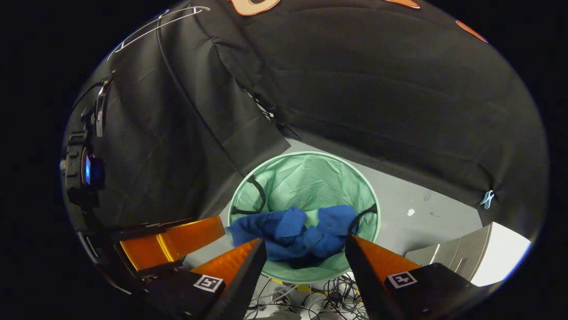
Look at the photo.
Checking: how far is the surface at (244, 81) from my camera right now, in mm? Approx. 1023 mm
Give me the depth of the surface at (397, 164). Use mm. Approx. 921 mm
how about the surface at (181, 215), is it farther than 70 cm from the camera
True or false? True
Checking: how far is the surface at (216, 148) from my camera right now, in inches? Approx. 41.2 in
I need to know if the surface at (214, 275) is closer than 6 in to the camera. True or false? True
